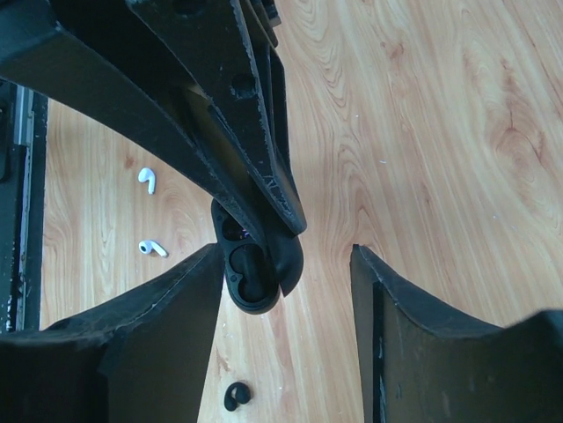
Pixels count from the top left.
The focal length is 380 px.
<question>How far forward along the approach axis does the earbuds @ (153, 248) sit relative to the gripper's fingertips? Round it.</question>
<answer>The axial distance from the jaws to the earbuds @ (153, 248) is 15 centimetres.</answer>
